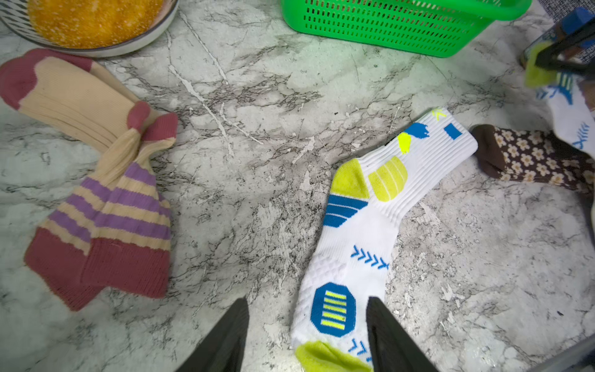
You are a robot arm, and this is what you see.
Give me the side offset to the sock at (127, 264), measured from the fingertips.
left by 159 mm
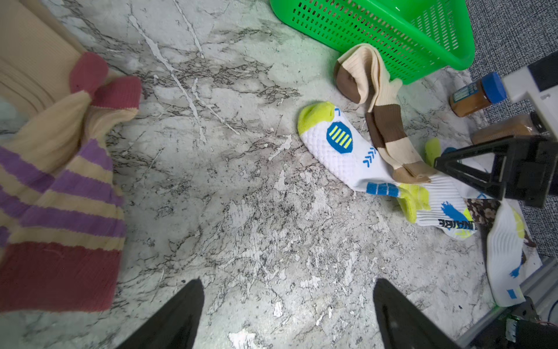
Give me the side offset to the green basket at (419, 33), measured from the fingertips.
right by 180 mm
